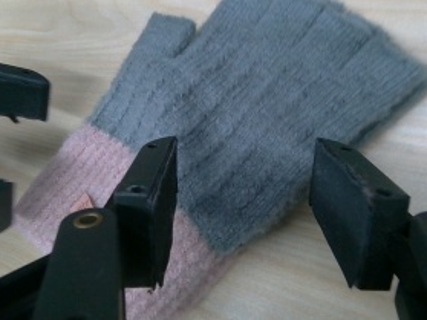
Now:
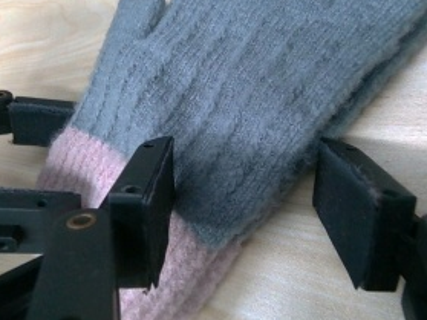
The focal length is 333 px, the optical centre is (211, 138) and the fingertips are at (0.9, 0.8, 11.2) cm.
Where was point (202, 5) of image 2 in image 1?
[231, 42]
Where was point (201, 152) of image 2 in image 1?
[215, 167]
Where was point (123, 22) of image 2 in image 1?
[153, 38]
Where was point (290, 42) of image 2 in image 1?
[305, 91]
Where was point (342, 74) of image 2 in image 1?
[345, 125]
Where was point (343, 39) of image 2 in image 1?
[348, 97]
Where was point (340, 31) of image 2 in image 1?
[346, 91]
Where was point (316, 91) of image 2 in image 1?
[323, 135]
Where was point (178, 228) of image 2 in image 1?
[192, 234]
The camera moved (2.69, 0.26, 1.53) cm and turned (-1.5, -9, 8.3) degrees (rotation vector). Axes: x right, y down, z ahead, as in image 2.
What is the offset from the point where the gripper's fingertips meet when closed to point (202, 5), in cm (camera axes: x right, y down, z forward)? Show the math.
Same point in image 1: (231, 42)
Lens distortion: small
With the camera's turn undone = (231, 42) rotated by (1.5, 9, -8.3) degrees = (269, 25)
Disparity in x = 269 - 202 = 67 px
Pixels from centre = 269 - 211 = 58 px
Depth = (focal length * move right - pixels from centre * move ahead) / disparity = (333 * 2.69 - 58 * 1.53) / 67 = (895.77 - 88.74) / 67 = 807.03 / 67 = 12.0 cm
Right of the camera = (x - centre x) * depth / focal length = (202 - 211) * 12.0 / 333 = -0.3 cm
Down from the camera = (y - centre y) * depth / focal length = (5 - 138) * 12.0 / 333 = -4.8 cm
From the fingertips = (right, down, depth) - fingertips = (-0.3, -4.8, 12.0) - (0.9, 0.8, 11.2) = (-1.2, -5.6, 0.8) cm
Would closing now pinch that exact spot? no
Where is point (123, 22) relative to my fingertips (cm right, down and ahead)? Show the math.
Same point in image 1: (153, 38)
Lens distortion: small
With the camera's turn undone = (153, 38) rotated by (1.5, 9, -8.3) degrees = (191, 36)
Disparity in x = 191 - 123 = 68 px
Pixels from centre = 191 - 211 = -20 px
Depth = (focal length * move right - pixels from centre * move ahead) / disparity = (333 * 2.69 - (-20) * 1.53) / 68 = (895.77 - (-30.6)) / 68 = 926.37 / 68 = 13.6 cm
Right of the camera = (x - centre x) * depth / focal length = (123 - 211) * 13.6 / 333 = -3.6 cm
Down from the camera = (y - centre y) * depth / focal length = (22 - 138) * 13.6 / 333 = -4.7 cm
From the fingertips = (right, down, depth) - fingertips = (-3.6, -4.7, 13.6) - (0.9, 0.8, 11.2) = (-4.5, -5.5, 2.4) cm
Would closing now pinch that exact spot? no
